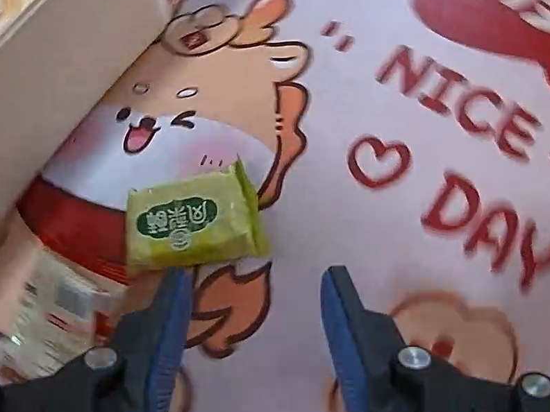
**What's the end-to-end length of the yellow-green packet at (x=197, y=220)? I need it in cm.**
about 6.1 centimeters

**Estimate the distance from the camera to the yellow-green packet at (x=197, y=220). I need it in cm.**
about 18.5 centimeters

**Depth reading at the white box at (x=89, y=50)? I need it in cm.**
about 21.7 centimeters

